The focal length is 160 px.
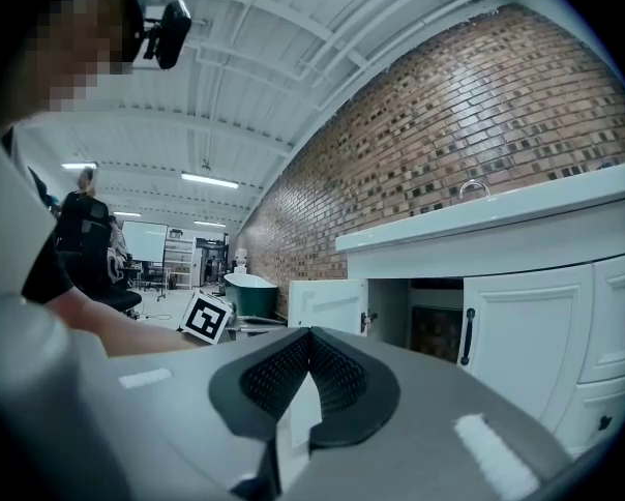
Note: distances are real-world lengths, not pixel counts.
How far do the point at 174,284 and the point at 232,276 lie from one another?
368.6 cm

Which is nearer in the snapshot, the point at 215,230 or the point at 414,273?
the point at 414,273

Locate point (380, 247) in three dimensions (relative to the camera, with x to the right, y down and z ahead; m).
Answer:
(0.199, -0.008, 0.439)

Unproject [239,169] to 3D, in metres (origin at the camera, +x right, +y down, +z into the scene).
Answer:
(-1.546, -1.737, 2.938)

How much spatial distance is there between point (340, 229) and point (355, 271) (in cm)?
78.5

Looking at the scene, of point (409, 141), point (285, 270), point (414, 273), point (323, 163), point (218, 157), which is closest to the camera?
point (414, 273)

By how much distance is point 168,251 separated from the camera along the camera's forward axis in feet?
13.334

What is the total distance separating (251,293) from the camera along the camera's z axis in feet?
6.537

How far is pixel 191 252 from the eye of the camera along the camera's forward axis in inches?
176.60

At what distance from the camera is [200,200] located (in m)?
3.927

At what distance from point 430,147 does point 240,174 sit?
3.515m

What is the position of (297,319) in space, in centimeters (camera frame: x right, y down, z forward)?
(-3.3, 15.3, 33.1)

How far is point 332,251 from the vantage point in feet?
4.319

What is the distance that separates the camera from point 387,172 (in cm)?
91.0

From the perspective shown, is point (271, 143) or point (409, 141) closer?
point (409, 141)

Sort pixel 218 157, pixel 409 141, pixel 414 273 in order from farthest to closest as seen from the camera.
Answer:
pixel 218 157 → pixel 409 141 → pixel 414 273

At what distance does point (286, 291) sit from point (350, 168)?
160.3 cm

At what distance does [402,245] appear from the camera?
38.7cm

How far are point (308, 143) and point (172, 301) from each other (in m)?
4.284

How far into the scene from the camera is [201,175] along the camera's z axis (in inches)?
99.07

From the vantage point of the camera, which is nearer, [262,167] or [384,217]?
[384,217]

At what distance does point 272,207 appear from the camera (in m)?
2.783

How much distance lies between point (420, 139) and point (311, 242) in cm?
124.9
